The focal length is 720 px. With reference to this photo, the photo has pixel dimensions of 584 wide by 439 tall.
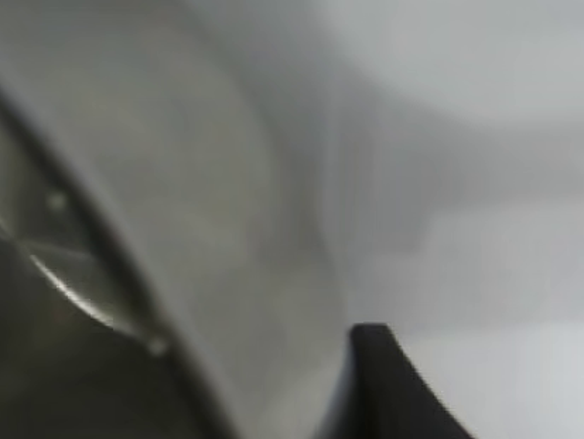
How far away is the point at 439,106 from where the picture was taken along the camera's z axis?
0.134 meters

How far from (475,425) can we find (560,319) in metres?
0.028

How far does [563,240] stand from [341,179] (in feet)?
0.142

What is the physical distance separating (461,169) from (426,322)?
31 mm

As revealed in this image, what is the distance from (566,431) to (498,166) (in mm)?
53

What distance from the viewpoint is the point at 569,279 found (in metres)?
0.134

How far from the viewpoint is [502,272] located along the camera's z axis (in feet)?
0.450

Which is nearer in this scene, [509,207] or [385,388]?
[385,388]

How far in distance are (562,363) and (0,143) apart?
4.89 inches

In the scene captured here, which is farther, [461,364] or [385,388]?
[461,364]

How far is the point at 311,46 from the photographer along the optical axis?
0.453 ft

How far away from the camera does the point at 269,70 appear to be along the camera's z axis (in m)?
0.142

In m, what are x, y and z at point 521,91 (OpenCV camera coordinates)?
(0.041, -0.023, 0.129)

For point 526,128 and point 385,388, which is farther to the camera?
point 526,128

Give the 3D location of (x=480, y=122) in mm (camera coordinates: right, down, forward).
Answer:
(35, -18, 132)

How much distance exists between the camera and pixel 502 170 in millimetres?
133

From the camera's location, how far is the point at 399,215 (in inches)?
5.53

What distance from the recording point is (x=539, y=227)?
0.133m

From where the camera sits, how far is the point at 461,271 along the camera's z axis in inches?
5.48

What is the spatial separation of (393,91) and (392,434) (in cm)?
7.1

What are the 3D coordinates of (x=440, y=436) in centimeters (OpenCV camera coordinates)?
(1.7, 2.5, 8.4)
